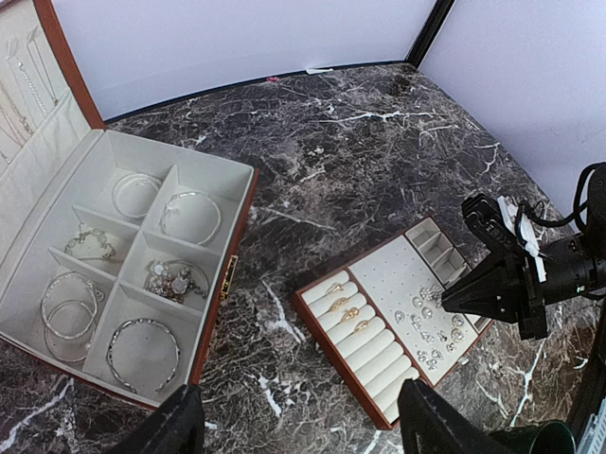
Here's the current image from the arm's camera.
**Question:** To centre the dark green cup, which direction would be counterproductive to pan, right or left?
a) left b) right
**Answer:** a

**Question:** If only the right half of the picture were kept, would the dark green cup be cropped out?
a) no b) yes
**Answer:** a

